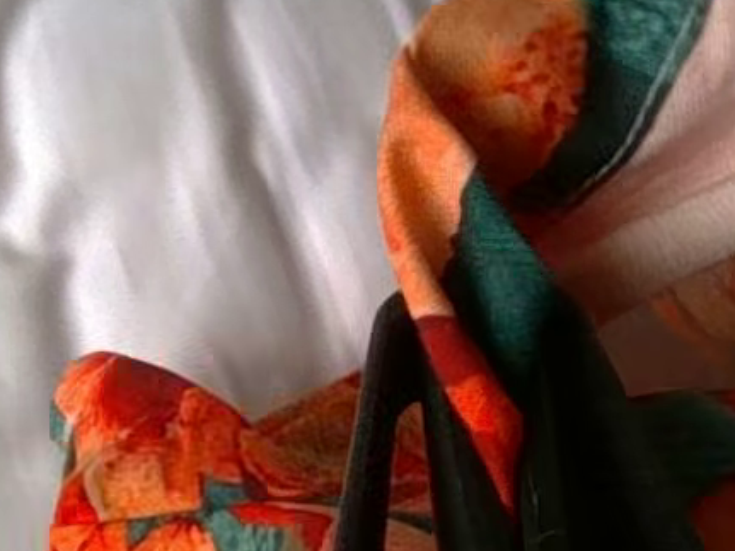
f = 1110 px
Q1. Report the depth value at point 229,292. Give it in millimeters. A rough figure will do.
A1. Approx. 286 mm.

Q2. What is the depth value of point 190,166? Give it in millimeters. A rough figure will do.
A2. Approx. 296 mm.

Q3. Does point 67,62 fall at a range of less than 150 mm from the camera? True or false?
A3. False.

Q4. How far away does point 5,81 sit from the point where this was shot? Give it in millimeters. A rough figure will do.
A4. Approx. 298 mm.

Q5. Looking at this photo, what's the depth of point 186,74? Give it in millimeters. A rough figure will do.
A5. Approx. 305 mm.

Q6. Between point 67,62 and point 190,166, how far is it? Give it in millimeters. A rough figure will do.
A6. Approx. 44 mm.

